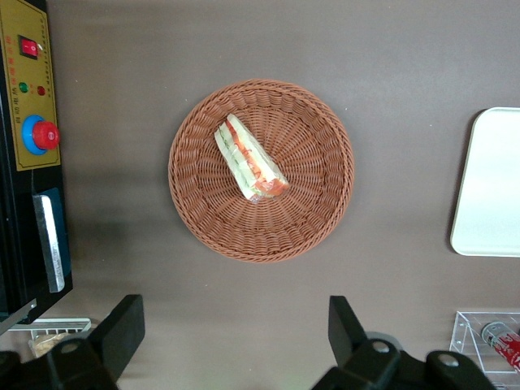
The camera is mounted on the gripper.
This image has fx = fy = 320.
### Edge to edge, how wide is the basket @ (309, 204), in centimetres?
Roughly 29.2 centimetres.

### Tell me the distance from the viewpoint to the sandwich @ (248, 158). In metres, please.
Maybe 0.446 metres.

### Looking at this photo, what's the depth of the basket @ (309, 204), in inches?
Close to 21.7 inches.

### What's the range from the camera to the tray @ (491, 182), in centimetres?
I'd say 55.2 centimetres.

